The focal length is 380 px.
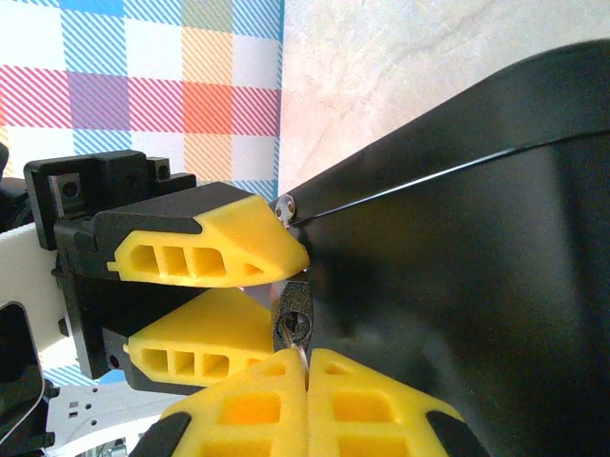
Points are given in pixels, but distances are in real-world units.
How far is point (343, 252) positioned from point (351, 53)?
38.9 cm

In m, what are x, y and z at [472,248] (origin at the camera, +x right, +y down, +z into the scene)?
(0.034, 0.004, 0.074)

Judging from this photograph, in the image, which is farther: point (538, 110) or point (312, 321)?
point (312, 321)

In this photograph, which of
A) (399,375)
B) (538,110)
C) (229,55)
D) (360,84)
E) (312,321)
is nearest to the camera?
(538,110)

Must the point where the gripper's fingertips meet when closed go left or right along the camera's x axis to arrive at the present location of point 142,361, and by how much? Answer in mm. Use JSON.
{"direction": "left", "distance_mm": 62}

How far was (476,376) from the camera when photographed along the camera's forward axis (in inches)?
2.99

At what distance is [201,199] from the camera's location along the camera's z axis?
0.458ft

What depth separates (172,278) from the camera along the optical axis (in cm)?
12.8

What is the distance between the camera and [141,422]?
0.401 metres

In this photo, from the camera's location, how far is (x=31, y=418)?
1.216 ft

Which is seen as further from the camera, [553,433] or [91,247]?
[91,247]

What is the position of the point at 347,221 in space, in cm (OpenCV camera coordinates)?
(1.5, -0.3, 11.9)

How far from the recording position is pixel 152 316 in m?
0.155

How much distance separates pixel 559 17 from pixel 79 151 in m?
0.654

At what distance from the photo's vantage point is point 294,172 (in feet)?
2.038

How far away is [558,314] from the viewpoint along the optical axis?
0.203ft

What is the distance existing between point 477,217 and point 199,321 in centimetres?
11.6

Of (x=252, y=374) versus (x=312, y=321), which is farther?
(x=312, y=321)

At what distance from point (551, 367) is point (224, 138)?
2.277ft

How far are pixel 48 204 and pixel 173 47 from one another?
0.589 metres

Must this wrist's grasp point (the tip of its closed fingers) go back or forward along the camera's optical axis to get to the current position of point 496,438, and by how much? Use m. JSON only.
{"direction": "back", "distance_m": 0.020}

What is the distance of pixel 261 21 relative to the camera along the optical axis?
67.4 centimetres

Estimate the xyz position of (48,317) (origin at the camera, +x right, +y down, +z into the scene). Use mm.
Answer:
(-101, 35, 149)

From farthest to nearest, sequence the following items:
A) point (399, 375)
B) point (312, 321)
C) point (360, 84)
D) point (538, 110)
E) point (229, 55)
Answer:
1. point (229, 55)
2. point (360, 84)
3. point (312, 321)
4. point (399, 375)
5. point (538, 110)

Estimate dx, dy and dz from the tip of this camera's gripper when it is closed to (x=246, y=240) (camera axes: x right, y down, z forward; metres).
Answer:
(-0.019, -0.032, 0.030)

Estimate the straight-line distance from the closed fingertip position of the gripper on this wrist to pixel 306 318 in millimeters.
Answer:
32

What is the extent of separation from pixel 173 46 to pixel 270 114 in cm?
20.3
